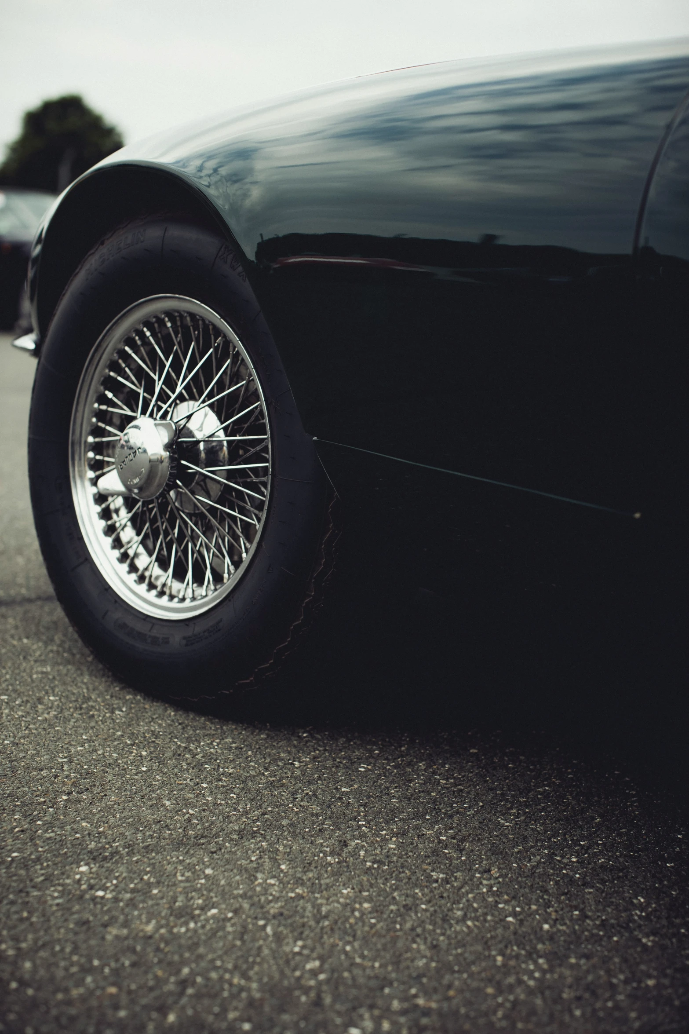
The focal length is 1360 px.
[request] In this picture, how far from the camera is the black rubber tire @ (x=289, y=501)?
a: 0.78 metres
b: 1.69 metres
c: 3.65 metres
[reply] b
[request] Which one is more in the foreground, the chrome wire spoke wheel @ (x=169, y=456) or the point at (x=108, y=803)?
a: the point at (x=108, y=803)
b: the chrome wire spoke wheel @ (x=169, y=456)
[reply] a
[request] Who's farther from the camera here, the point at (x=432, y=874) or the point at (x=195, y=699)?
a: the point at (x=195, y=699)
b: the point at (x=432, y=874)
[reply] a
[request] Range to the car tire @ (x=198, y=491)?
a: 3.29 metres
b: 1.84 metres
[reply] b
[request] how far away is the point at (x=238, y=621) from the camera in this shot
a: 1.73 metres
b: 2.97 metres
[reply] a
[request] Report the point-to-point distance between the black rubber tire @ (x=289, y=501) and the car tire @ (x=198, y=491).
a: 0.36 metres
b: 0.20 metres
c: 0.11 metres
[reply] b
